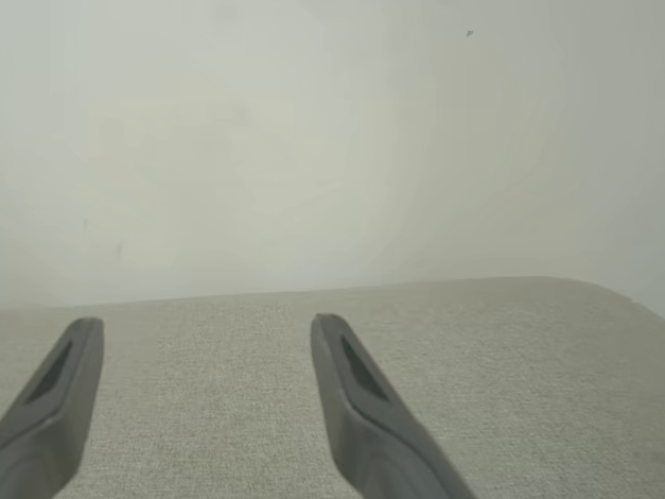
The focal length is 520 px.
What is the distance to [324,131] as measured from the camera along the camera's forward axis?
58.6 centimetres

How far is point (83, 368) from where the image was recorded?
0.089 m

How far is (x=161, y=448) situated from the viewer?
10.30 inches

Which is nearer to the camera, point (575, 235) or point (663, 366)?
point (663, 366)

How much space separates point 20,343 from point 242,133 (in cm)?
31.8

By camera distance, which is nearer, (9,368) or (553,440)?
(553,440)

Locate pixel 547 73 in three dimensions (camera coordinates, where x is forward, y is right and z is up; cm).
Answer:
(61.0, 21.7, 17.8)

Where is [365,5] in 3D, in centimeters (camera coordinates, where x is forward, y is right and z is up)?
(55.9, 2.9, 23.8)

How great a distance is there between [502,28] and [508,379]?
38.9 centimetres

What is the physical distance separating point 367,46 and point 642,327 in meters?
0.357

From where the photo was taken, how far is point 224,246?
0.605 meters

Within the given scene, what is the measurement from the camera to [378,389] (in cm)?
9.2

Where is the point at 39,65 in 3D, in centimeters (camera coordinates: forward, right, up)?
(51.5, -29.9, 19.3)

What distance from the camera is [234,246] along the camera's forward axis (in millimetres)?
607

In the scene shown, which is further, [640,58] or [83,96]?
[640,58]

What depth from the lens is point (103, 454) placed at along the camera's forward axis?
254 millimetres

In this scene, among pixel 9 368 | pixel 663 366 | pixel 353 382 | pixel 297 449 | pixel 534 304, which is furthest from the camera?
pixel 534 304

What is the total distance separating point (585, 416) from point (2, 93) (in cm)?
58.8

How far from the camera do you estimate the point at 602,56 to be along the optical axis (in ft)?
2.014

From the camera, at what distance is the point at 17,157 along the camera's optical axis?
53.4 centimetres

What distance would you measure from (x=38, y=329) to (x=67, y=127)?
0.813 feet

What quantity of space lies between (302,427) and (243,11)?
426 mm

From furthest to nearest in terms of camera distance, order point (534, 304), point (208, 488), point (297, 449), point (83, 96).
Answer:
point (83, 96)
point (534, 304)
point (297, 449)
point (208, 488)
